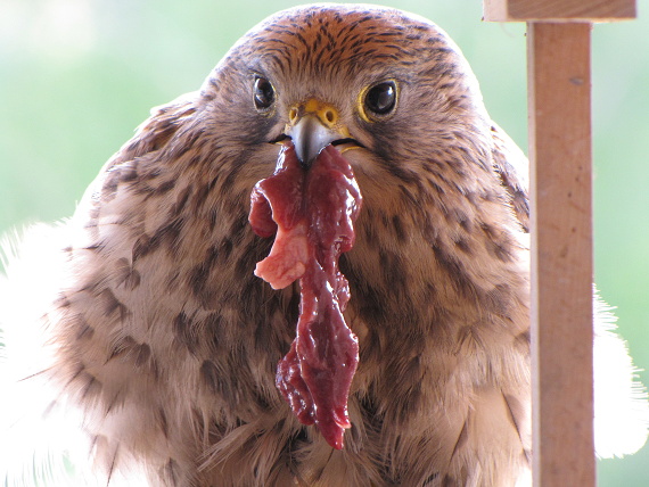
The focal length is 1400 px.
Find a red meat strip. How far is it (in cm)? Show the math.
Pixel: (322, 286)
Edges: (290, 145), (334, 447)
Size in the image = sqrt((334 - 290)^2 + (447 - 145)^2) = 305 px
Real size ≈ 5.7 cm
Distance from the camera = focal length * real size / size in the image = 1400 * 5.7 / 305 = 26.2 cm
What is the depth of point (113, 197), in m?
0.298
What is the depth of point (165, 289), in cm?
28.8
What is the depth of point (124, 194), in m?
0.295
